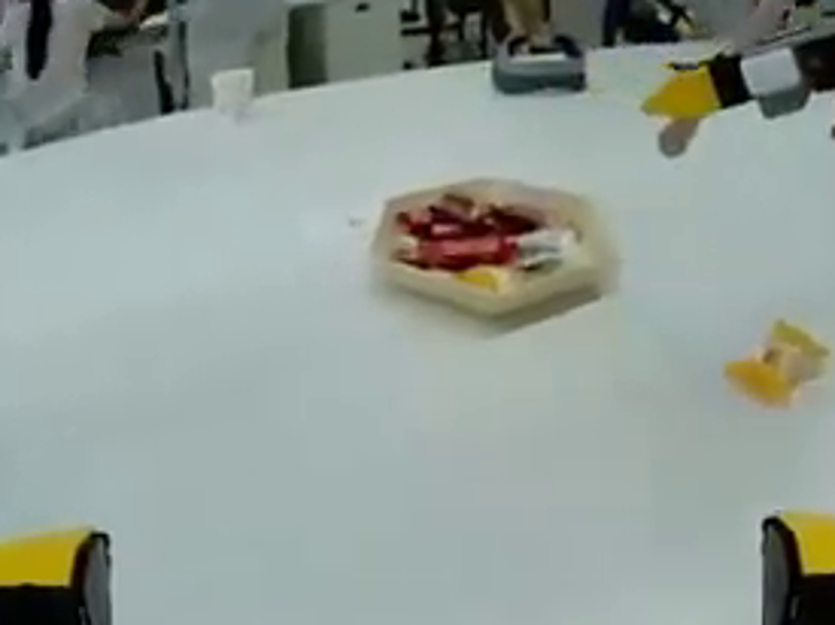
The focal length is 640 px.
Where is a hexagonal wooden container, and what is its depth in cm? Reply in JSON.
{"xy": [584, 274], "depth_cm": 49.6}
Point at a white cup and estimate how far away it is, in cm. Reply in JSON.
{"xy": [235, 80], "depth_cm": 95.1}
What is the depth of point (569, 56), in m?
1.081
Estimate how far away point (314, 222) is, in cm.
64.3
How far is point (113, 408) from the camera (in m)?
0.394
